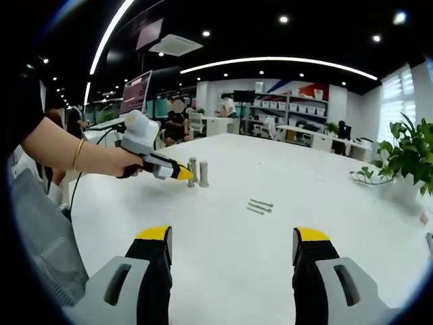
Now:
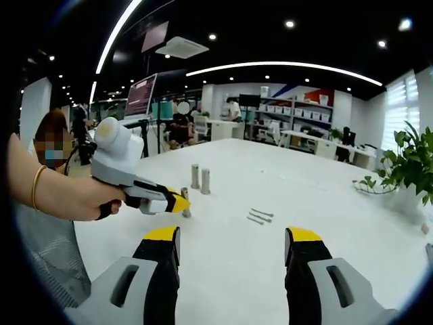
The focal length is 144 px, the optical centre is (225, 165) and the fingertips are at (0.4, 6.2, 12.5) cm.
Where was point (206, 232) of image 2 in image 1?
[206, 223]
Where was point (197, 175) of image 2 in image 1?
[195, 168]
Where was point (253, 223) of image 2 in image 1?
[253, 213]
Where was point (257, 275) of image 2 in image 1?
[259, 265]
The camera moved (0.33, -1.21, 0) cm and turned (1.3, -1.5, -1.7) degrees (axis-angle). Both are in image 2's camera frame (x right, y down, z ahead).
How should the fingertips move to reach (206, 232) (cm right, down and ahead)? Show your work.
Match in image 1: (206, 223)
Lens distortion: small
Without the rotation = (206, 223) rotated by (-1.3, 1.5, 1.7) degrees = (208, 226)
Parallax in y = 226 - 232 = -6 px, too small to triangulate
Depth ≈ 23.5 cm
Right of the camera ≈ -3.3 cm
Down from the camera ≈ 11.9 cm
Offset = (right, down, depth) - fingertips = (-3.3, 11.9, 23.5) - (0.4, 6.2, 12.5) = (-3.7, 5.7, 11.0) cm
Between the fingers? no
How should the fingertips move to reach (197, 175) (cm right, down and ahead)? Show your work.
Match in image 1: (195, 168)
Lens distortion: small
Without the rotation = (195, 168) rotated by (-1.3, 1.5, 1.7) degrees = (199, 170)
Parallax in y = 170 - 175 = -5 px, too small to triangulate
Depth ≈ 37.8 cm
Right of the camera = (x - centre x) × depth / focal length = (197 - 225) × 37.8 / 144 = -7.3 cm
Down from the camera = (y - centre y) × depth / focal length = (175 - 165) × 37.8 / 144 = 2.6 cm
Offset = (right, down, depth) - fingertips = (-7.3, 2.6, 37.8) - (0.4, 6.2, 12.5) = (-7.7, -3.6, 25.3) cm
Between the fingers? no
